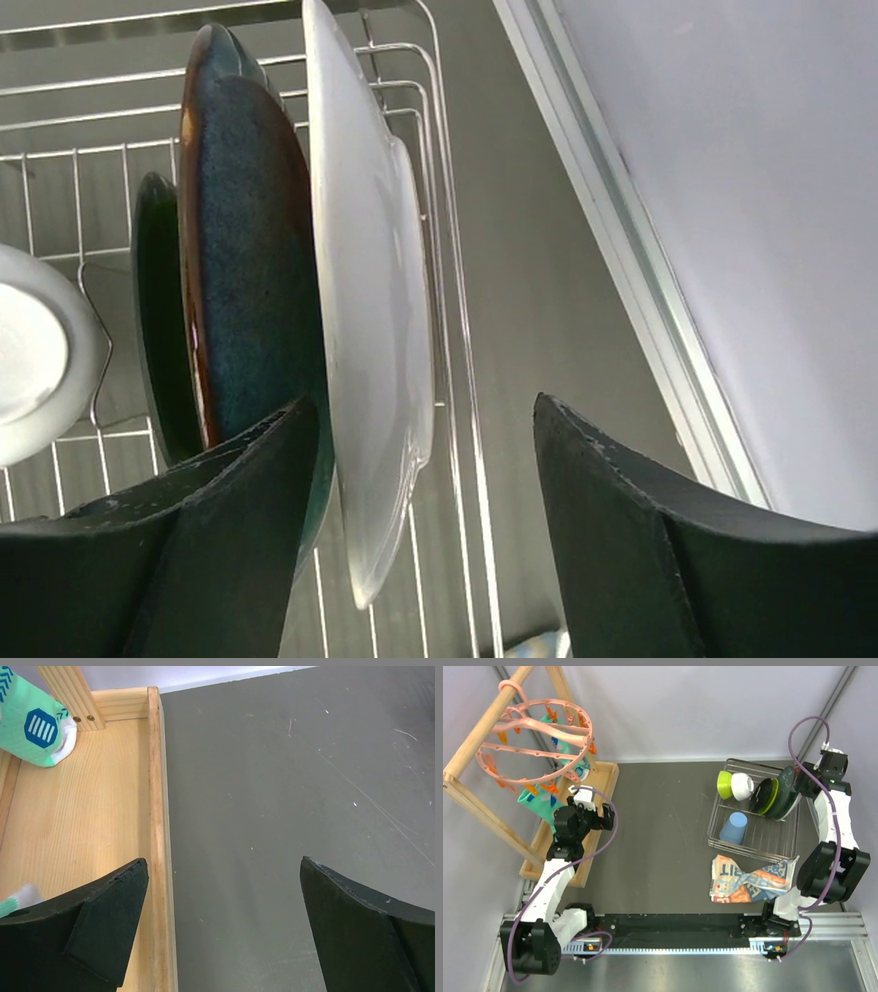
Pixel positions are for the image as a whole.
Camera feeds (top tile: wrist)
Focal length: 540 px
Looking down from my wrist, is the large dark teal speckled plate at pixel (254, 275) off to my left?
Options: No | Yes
Yes

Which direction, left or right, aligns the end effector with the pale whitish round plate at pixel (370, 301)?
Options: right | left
left

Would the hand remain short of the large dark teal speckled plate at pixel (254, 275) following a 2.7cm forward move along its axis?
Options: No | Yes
No

